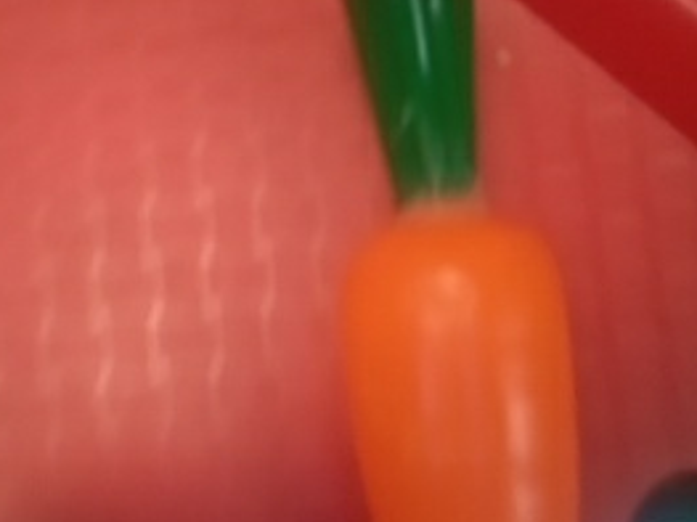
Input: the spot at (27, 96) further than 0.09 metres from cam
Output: yes
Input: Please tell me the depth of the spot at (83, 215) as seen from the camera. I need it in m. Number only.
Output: 0.128
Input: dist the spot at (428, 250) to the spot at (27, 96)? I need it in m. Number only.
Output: 0.067
